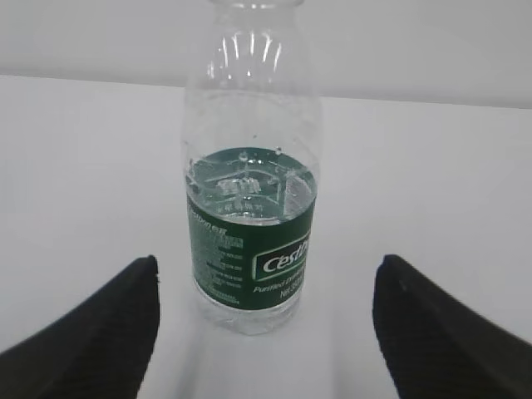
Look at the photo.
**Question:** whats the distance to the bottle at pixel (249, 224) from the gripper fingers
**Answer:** Looks like 40 mm.

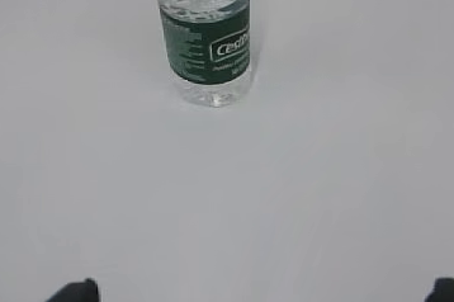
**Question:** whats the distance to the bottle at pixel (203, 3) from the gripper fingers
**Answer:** Looks like 300 mm.

